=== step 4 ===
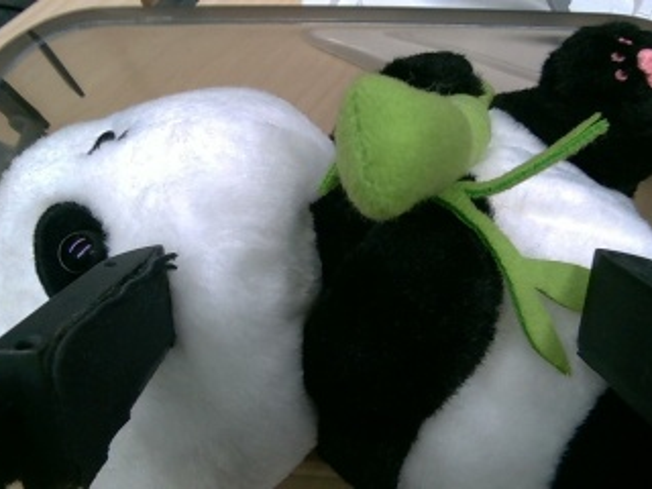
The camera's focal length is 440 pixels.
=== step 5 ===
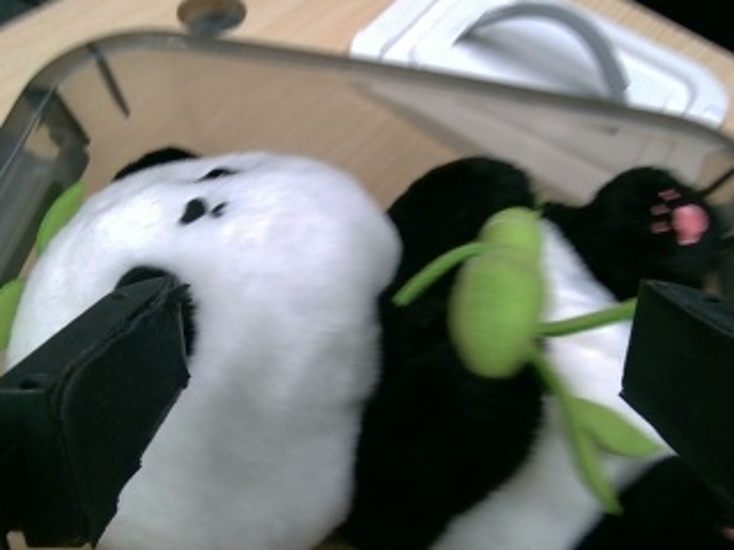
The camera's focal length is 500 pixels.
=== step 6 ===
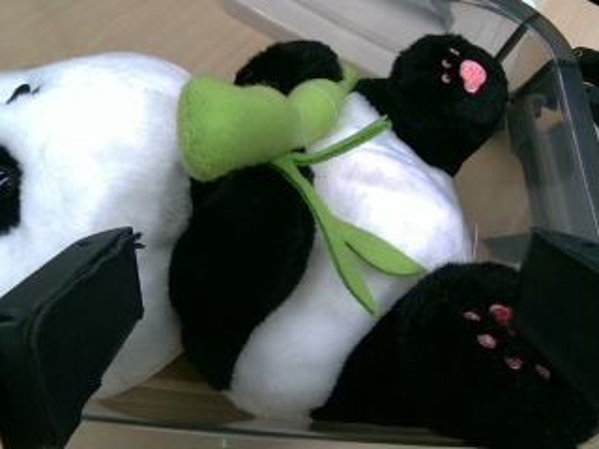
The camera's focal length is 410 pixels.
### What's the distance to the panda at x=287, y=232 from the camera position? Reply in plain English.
About 109mm.

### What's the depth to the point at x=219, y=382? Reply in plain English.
Looks like 134mm.

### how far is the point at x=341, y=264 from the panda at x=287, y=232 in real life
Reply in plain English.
I get 17mm.

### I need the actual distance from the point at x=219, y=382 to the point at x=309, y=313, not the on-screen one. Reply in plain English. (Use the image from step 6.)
Straight line: 42mm.

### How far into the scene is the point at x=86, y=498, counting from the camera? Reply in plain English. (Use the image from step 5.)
Looks like 64mm.

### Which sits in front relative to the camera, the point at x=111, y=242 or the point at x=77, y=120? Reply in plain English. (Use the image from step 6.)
The point at x=111, y=242 is closer.

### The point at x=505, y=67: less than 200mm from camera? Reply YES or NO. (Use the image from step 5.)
NO.

